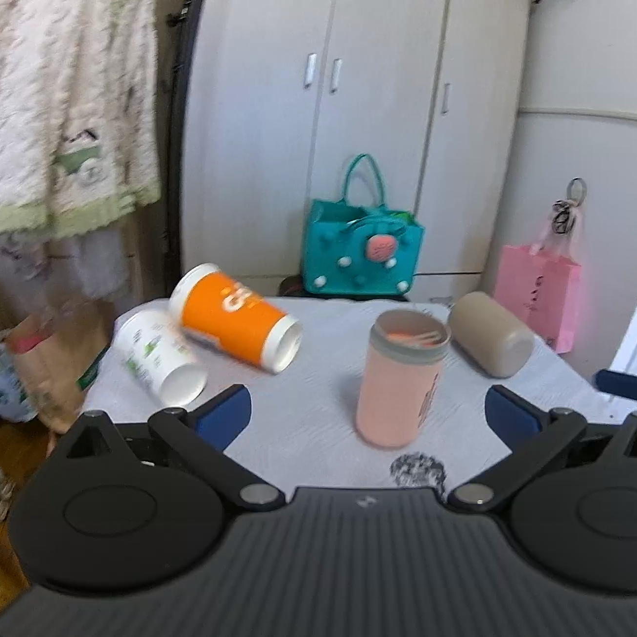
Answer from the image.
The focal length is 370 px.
Q: Looking at the picture, what's the actual width of the orange cup at column 213, row 308? Answer in cm.
A: 7.0
Q: Could you tell me how far apart the orange cup at column 213, row 308 and the brown paper bag at column 56, row 372 really are? Answer in cm.
A: 74.5
Q: Grasp planning: width of the pink cup at column 407, row 350? Answer in cm.
A: 5.7
Q: If you measured from the camera, would the orange cup at column 213, row 308 or the pink bag at column 537, row 281 be closer?
A: orange cup
